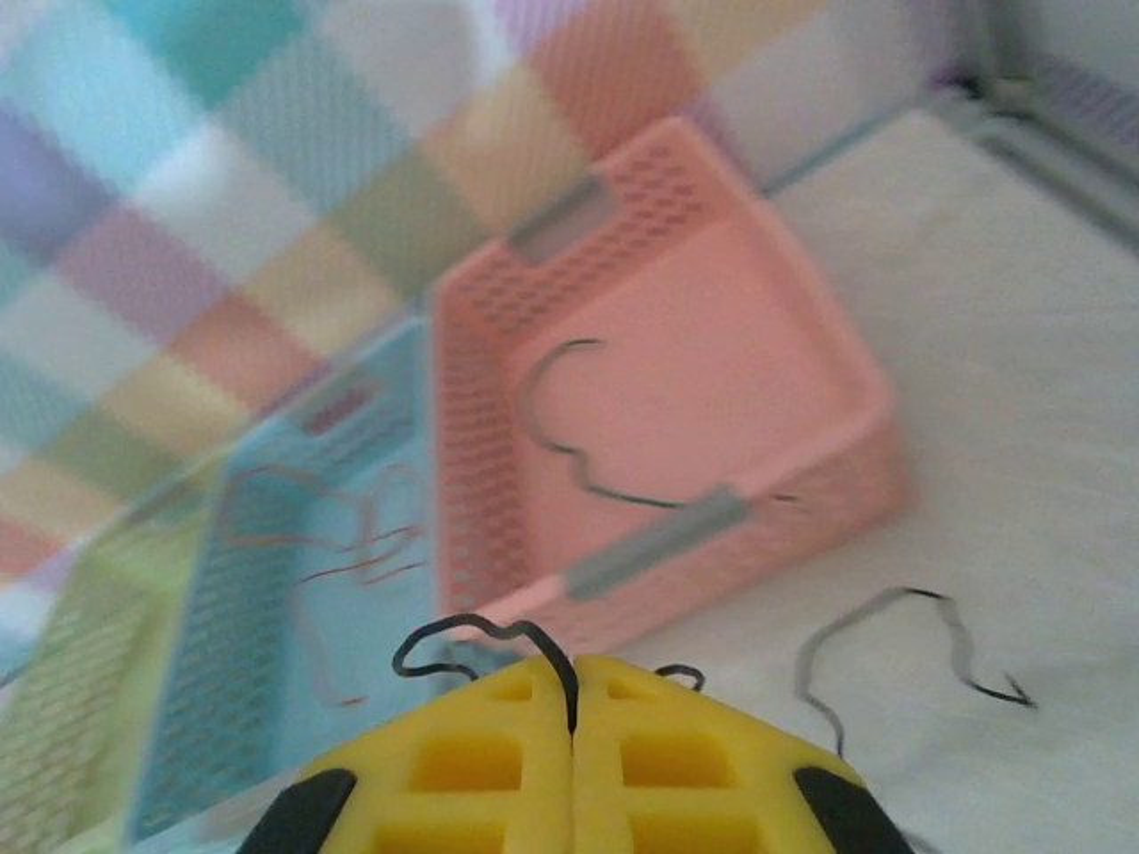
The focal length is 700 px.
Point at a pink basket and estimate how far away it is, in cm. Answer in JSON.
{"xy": [734, 401], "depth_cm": 38.9}
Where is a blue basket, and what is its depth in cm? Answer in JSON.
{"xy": [294, 630], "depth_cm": 49.9}
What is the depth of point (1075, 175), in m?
0.372
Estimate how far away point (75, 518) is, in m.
0.649
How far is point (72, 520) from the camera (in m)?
0.651
